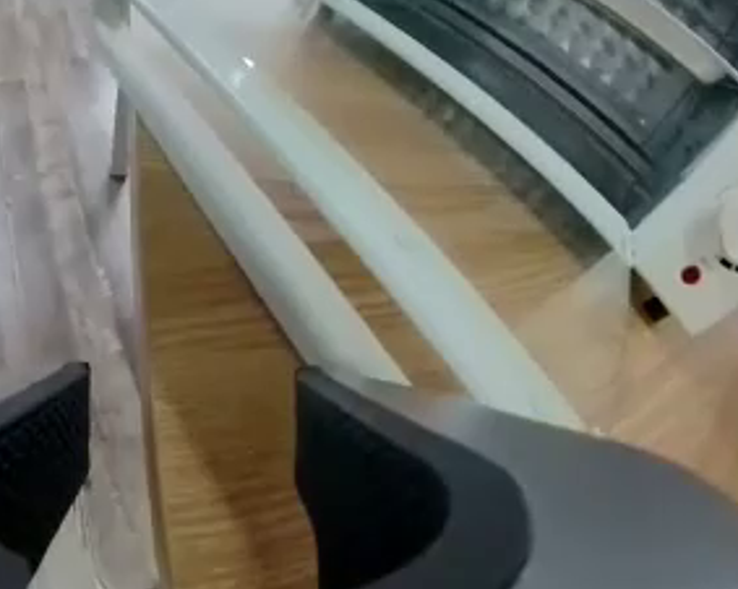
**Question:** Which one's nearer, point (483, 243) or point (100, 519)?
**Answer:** Point (483, 243).

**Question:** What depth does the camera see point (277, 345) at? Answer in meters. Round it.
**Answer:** Around 0.14 m.

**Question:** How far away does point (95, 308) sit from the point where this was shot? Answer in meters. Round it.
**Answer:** Around 0.76 m.

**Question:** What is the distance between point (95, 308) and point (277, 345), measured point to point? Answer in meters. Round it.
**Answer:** Around 0.84 m.

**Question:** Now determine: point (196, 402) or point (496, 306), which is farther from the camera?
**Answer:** Point (496, 306).

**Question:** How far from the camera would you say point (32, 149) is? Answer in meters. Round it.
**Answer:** Around 0.81 m.

